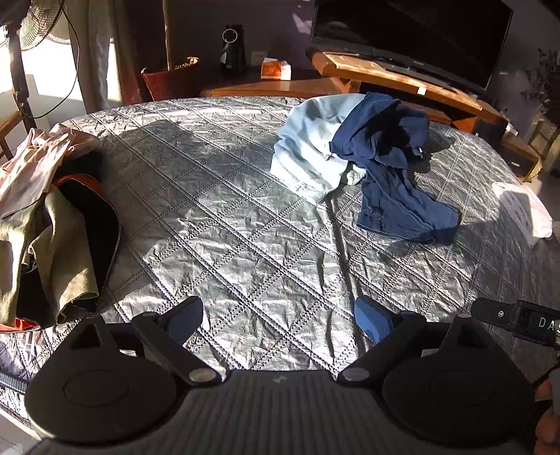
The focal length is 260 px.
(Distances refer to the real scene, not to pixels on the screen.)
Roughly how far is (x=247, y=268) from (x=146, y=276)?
0.107 m

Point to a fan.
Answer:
(31,25)

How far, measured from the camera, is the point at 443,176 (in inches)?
15.88

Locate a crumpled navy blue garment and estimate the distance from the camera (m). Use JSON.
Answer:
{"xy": [389, 164], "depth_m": 0.333}

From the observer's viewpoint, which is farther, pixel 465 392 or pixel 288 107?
pixel 288 107

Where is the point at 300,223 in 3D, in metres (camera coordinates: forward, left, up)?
(0.301, -0.025, 0.015)

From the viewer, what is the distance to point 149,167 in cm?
34.8

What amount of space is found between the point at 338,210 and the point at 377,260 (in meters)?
0.082

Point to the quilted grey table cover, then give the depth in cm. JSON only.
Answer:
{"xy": [217, 217], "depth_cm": 29.8}

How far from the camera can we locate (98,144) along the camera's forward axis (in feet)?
1.128

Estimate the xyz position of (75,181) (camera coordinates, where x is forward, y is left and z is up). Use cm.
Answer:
(23.0, 23.9, 6.4)

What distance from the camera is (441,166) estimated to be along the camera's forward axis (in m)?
0.423

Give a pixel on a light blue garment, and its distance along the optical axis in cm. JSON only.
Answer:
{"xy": [311, 150], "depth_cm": 35.0}

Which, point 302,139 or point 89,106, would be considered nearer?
point 302,139

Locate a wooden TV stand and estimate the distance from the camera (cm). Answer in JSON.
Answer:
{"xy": [402, 81], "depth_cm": 84.7}

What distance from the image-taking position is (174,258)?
25.6 centimetres

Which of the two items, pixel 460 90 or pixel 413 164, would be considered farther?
pixel 460 90

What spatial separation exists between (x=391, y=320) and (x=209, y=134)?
410 millimetres

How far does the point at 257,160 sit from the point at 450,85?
130.1 cm

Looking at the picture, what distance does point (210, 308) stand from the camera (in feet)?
0.743

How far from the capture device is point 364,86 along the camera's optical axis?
93.8 cm

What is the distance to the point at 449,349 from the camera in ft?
0.198
